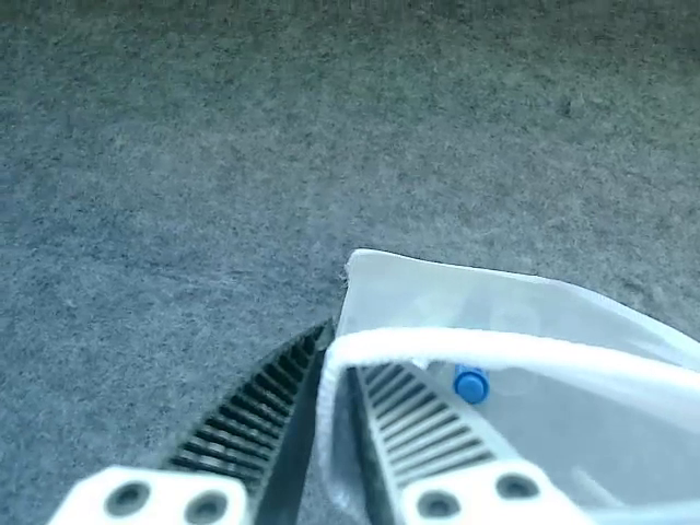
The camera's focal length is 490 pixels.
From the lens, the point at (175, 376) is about 10.9 inches away.
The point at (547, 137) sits 12.9 inches from the camera.
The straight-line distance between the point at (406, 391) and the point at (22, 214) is 11.9 inches.
